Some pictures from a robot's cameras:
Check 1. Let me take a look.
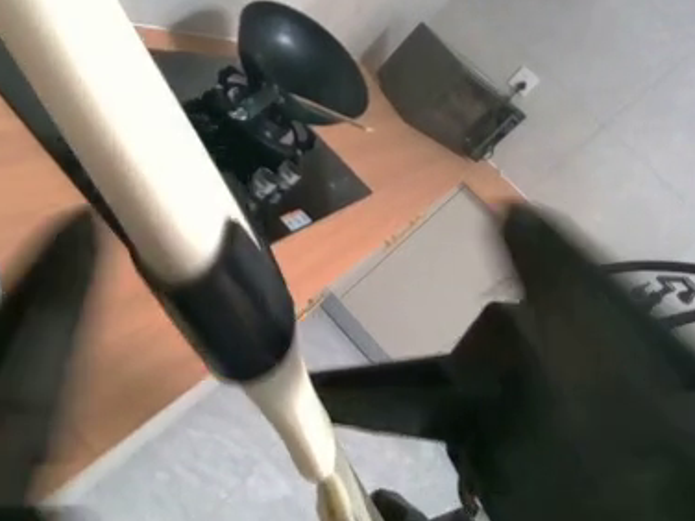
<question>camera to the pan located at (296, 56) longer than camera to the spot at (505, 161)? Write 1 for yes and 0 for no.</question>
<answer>0</answer>
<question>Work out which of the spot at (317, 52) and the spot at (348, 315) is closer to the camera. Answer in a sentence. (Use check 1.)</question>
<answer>Between the spot at (317, 52) and the spot at (348, 315), the one that comes first in depth is the spot at (317, 52).</answer>
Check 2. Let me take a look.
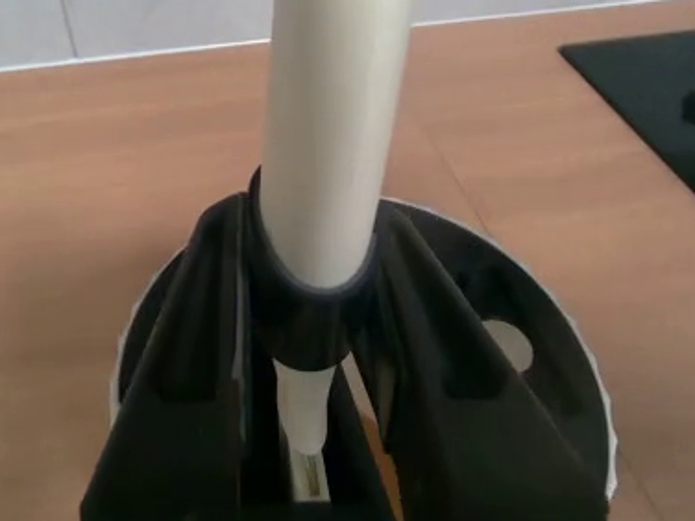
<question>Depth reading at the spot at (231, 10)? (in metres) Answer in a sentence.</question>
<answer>Judging by eye, the spot at (231, 10) is 0.57 meters from the camera.</answer>
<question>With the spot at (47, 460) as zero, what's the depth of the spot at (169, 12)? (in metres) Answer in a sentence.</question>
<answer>With the spot at (47, 460) set to zero depth, the spot at (169, 12) sits at 0.24 meters.</answer>
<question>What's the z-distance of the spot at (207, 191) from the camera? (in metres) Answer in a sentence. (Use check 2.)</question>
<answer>The distance between the lens and the spot at (207, 191) is 0.44 meters.</answer>
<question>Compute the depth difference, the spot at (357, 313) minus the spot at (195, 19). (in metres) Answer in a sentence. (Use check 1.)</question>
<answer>The range offset of the spot at (357, 313) beyond the spot at (195, 19) is 0.96 meters.</answer>
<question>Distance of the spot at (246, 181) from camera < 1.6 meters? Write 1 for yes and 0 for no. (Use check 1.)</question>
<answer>1</answer>
